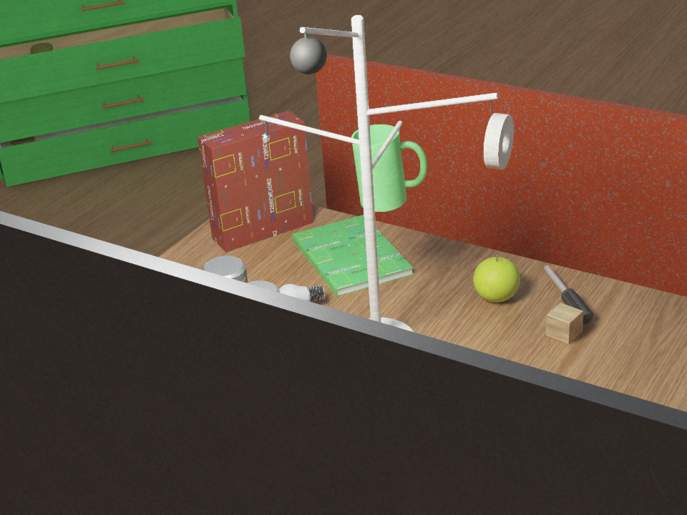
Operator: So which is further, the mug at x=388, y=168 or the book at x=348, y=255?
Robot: book
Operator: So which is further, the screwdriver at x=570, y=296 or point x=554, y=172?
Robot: point x=554, y=172
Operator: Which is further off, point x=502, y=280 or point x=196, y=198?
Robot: point x=196, y=198
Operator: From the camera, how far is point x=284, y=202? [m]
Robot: 2.01
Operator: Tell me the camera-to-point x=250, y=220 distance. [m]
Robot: 1.99
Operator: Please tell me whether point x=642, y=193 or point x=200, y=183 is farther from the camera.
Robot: point x=200, y=183
